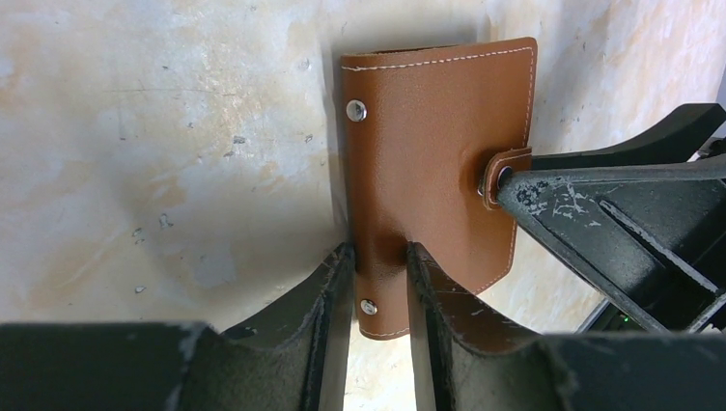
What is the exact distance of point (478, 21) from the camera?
16.0 centimetres

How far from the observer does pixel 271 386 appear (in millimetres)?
51

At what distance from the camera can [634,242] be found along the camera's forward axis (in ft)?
0.478

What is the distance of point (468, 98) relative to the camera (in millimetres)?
145

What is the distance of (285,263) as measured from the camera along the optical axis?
5.41 inches

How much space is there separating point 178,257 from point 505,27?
153mm

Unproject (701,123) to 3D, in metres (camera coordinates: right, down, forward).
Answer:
(0.153, -0.037, 0.180)

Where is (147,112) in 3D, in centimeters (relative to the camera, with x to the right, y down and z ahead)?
(-5.0, -2.2, 9.8)

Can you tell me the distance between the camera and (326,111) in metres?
0.129

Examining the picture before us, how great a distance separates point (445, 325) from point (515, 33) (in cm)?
15.0

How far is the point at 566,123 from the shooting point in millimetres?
235

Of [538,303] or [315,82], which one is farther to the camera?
[538,303]

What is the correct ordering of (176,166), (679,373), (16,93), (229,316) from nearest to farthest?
(679,373)
(16,93)
(176,166)
(229,316)

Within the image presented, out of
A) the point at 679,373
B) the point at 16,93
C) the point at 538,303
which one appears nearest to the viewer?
the point at 679,373

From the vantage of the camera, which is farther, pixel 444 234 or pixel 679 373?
pixel 444 234

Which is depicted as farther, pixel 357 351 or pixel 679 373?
pixel 357 351

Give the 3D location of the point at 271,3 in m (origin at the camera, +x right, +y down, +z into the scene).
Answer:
(-0.024, -0.053, 0.108)

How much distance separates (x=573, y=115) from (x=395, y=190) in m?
0.156

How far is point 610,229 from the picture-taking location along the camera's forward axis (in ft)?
0.477

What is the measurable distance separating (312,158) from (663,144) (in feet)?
0.523

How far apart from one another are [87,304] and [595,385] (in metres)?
0.112

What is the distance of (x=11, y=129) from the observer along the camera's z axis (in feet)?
0.275

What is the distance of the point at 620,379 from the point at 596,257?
13.5 centimetres
